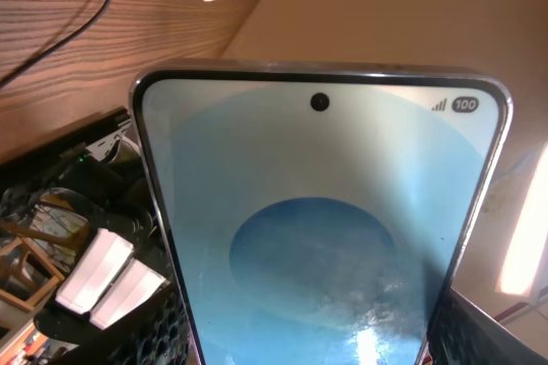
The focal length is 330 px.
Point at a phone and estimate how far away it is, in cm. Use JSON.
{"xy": [321, 162], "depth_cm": 6.7}
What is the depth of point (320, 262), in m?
0.079
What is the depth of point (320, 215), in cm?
7.3
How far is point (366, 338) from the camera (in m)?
0.091
